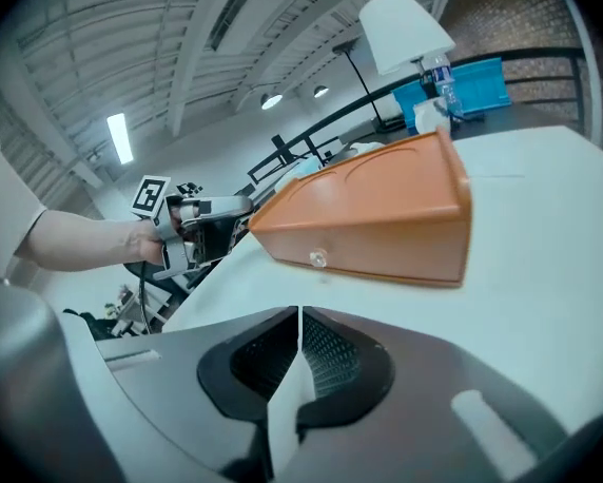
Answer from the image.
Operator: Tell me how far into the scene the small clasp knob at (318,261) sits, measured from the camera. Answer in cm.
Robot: about 16.0 centimeters
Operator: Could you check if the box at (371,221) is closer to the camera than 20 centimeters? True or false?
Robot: true
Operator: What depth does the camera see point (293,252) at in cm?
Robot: about 19.7 centimeters
